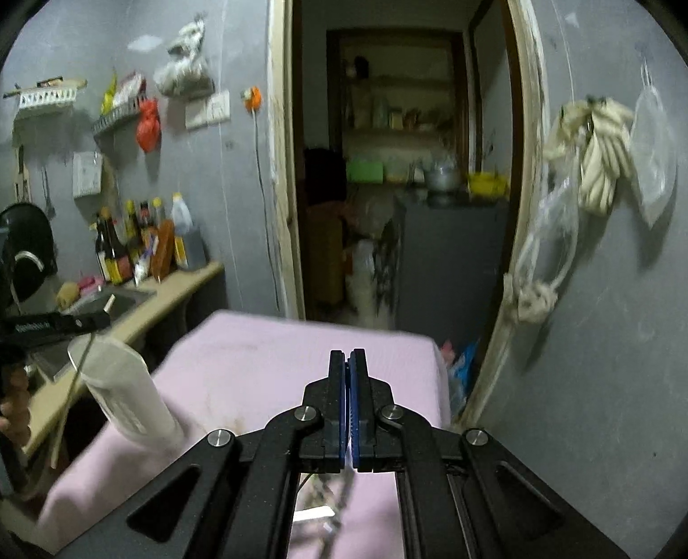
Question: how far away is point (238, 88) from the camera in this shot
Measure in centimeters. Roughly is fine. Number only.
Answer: 61

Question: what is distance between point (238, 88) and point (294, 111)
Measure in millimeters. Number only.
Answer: 187

